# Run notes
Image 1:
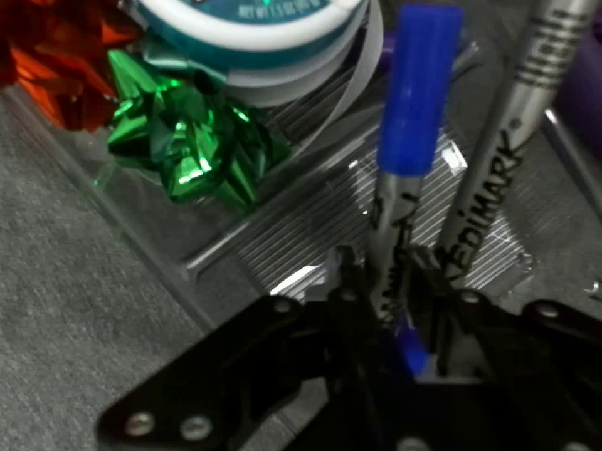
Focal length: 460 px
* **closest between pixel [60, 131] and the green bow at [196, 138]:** the green bow at [196, 138]
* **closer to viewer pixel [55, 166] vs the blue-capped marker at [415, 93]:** the blue-capped marker at [415, 93]
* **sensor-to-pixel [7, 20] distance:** 11.1 centimetres
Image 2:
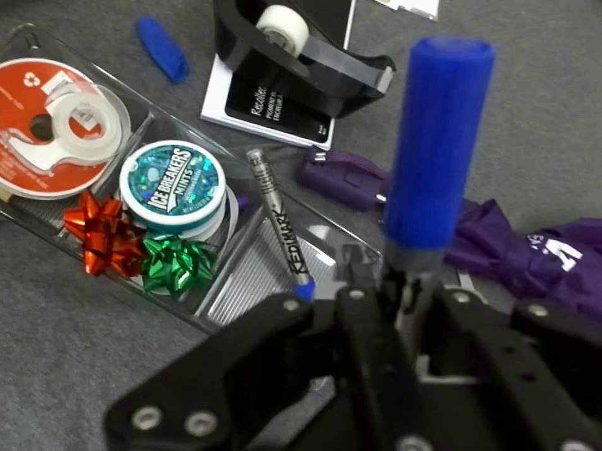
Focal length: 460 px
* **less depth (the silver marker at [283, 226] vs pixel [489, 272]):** the silver marker at [283, 226]
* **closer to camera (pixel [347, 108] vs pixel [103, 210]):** pixel [103, 210]
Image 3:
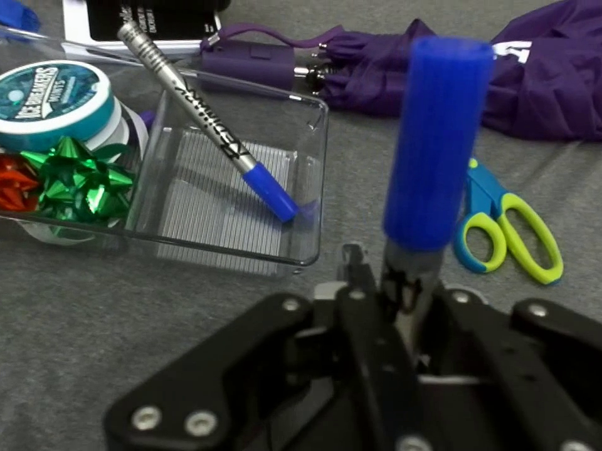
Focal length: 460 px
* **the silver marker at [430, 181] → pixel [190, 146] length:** 26.6 centimetres
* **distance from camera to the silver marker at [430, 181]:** 11.7 centimetres
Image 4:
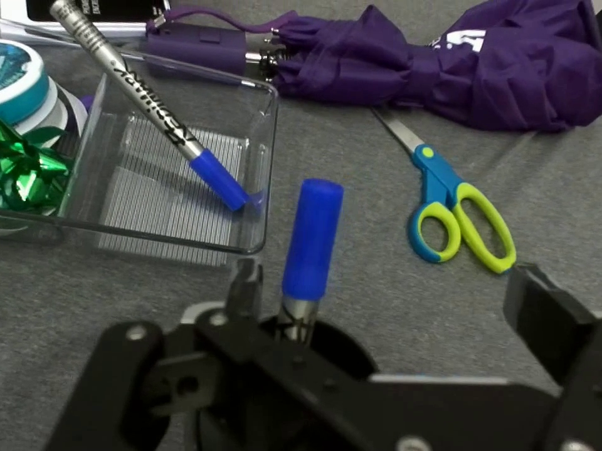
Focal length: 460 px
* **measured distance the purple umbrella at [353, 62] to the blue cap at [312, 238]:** 25.5 centimetres
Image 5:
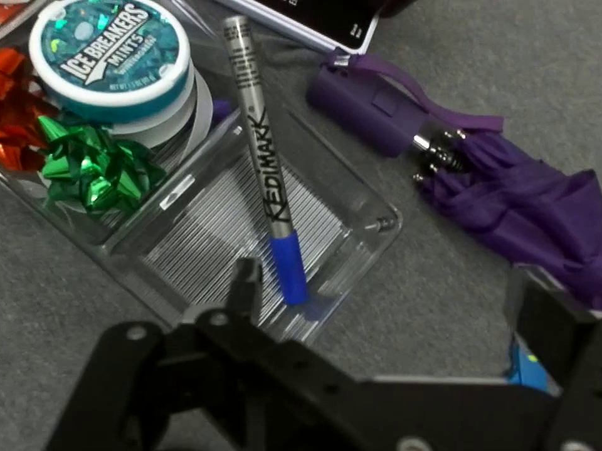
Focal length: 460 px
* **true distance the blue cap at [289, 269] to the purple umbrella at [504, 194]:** 14.3 centimetres
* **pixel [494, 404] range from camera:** 8.9 centimetres
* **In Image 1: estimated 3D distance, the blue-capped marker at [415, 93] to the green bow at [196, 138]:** 6.4 centimetres
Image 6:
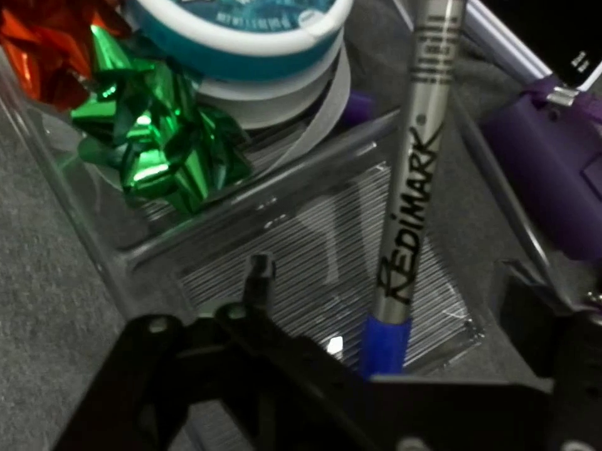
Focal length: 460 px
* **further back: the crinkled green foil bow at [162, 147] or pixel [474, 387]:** the crinkled green foil bow at [162, 147]
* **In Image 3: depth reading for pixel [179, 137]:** 35.1 centimetres
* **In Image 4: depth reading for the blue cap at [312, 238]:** 15.8 centimetres
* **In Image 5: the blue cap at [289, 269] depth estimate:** 27.5 centimetres
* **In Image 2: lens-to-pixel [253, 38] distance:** 37.4 centimetres
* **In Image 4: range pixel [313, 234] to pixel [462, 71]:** 30.2 centimetres
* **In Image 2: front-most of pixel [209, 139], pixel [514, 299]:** pixel [209, 139]
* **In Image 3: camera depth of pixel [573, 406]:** 7.8 centimetres
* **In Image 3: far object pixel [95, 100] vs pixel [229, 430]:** pixel [95, 100]
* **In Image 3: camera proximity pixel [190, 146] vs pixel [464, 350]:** pixel [464, 350]
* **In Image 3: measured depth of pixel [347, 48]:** 37.6 centimetres
